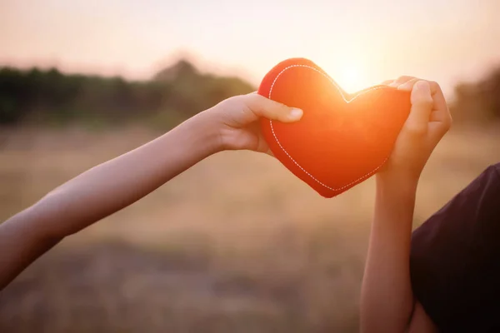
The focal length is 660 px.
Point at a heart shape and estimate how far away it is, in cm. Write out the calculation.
Position in the image: (331, 126)
Edge pixels: (257, 91), (389, 151)
Span in pixels = √((389 - 257)² + (151 - 91)²) = 145 px
Actual span ≈ 15.0 cm
Distance from the camera = focal length × actual span / span in pixels = 660 × 15.0 / 145 = 68.3 cm
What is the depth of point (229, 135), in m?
0.649
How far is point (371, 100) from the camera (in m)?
0.685
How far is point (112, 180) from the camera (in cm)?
57.9
